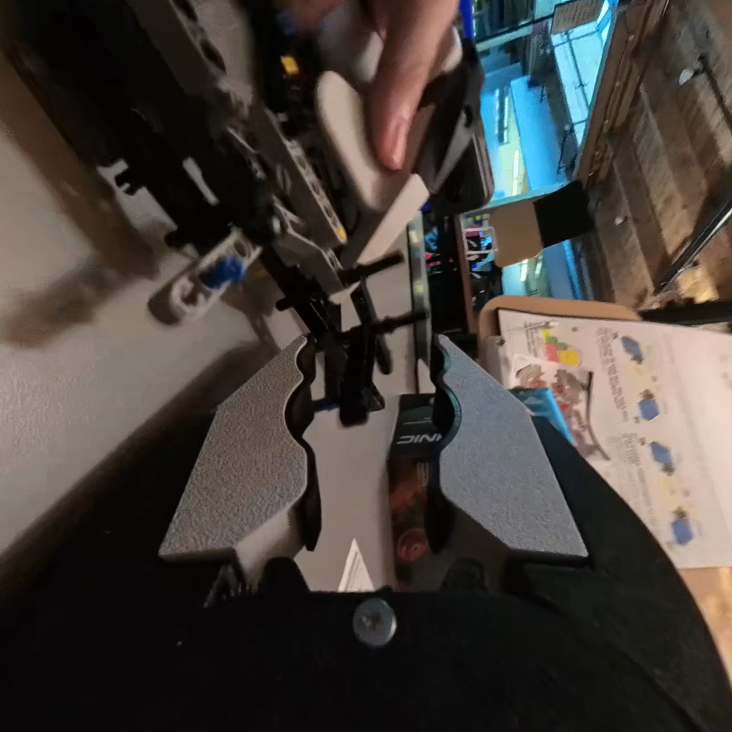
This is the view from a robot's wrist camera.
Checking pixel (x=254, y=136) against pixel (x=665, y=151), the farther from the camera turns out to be pixel (x=665, y=151).
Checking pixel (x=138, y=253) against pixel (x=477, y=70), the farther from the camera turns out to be pixel (x=477, y=70).
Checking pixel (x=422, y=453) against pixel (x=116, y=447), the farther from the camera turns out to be pixel (x=422, y=453).
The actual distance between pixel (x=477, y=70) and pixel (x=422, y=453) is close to 24.0 cm.
